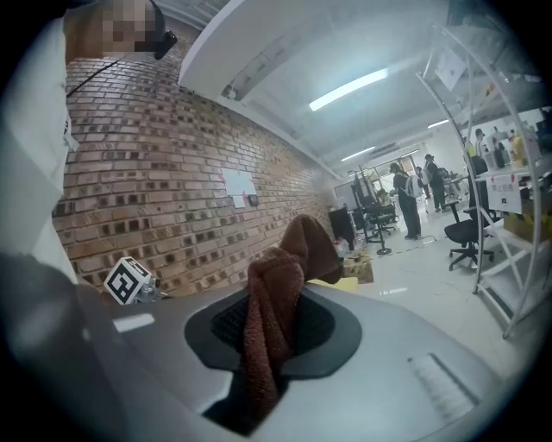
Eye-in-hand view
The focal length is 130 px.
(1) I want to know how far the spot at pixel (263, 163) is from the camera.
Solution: ~1.35 meters.
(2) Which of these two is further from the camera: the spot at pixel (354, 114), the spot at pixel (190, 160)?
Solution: The spot at pixel (354, 114).
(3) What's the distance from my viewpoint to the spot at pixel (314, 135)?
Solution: ~2.89 meters.
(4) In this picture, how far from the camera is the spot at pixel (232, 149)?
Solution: ~1.03 meters.
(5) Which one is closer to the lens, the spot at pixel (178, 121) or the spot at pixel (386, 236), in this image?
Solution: The spot at pixel (178, 121).
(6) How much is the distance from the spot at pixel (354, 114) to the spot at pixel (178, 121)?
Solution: ~3.33 meters.
